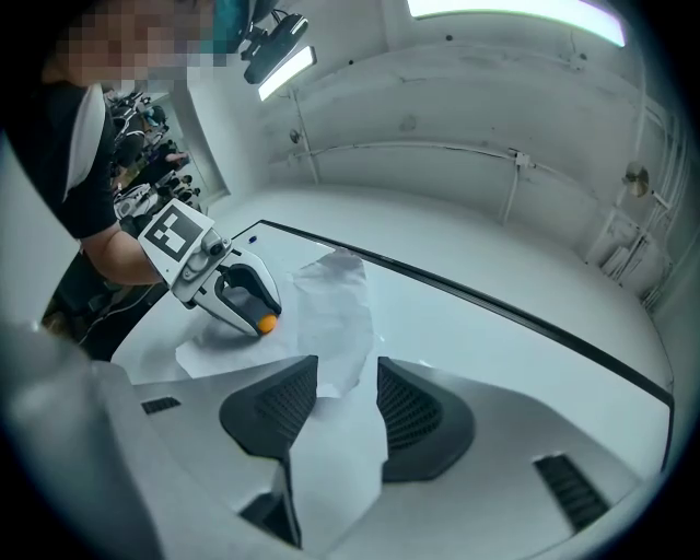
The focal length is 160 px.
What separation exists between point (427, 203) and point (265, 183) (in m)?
3.31

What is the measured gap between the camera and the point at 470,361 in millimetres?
129

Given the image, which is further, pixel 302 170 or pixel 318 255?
pixel 302 170

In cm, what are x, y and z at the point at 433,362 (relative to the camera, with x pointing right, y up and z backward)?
(7.9, -8.0, -14.0)

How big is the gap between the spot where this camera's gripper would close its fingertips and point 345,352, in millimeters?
62

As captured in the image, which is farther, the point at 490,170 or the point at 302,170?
the point at 302,170

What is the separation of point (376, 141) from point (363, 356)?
1972mm

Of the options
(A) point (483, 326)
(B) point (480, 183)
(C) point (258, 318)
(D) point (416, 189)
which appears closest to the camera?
(A) point (483, 326)

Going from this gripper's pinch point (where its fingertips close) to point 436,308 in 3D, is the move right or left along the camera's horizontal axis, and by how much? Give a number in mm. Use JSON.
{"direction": "right", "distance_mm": 107}

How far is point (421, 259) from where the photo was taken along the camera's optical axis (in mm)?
856

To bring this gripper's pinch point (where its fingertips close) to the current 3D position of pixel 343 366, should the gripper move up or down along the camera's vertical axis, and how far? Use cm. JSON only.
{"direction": "down", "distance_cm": 3.4}

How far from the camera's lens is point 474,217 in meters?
1.06

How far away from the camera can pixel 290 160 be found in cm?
228.4

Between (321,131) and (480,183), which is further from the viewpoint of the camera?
(321,131)

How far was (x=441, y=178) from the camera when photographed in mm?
1193

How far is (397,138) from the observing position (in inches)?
49.95

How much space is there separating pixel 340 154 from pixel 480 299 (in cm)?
214.4

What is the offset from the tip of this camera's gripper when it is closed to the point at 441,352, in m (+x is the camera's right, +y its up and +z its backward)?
(0.096, -0.020, -0.037)

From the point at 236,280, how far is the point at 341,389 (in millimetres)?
216

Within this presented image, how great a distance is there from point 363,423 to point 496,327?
0.545 ft

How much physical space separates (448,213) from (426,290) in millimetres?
1254

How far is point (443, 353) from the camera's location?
14.2cm

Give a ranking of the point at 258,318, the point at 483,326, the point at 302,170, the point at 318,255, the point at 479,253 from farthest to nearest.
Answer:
1. the point at 302,170
2. the point at 479,253
3. the point at 318,255
4. the point at 258,318
5. the point at 483,326

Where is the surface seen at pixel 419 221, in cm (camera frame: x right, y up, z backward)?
(49.4, 41.8, -111.1)

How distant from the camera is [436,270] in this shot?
0.79m

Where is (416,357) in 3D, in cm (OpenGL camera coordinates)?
(6.4, -7.7, -14.8)

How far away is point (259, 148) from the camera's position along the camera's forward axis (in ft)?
8.37
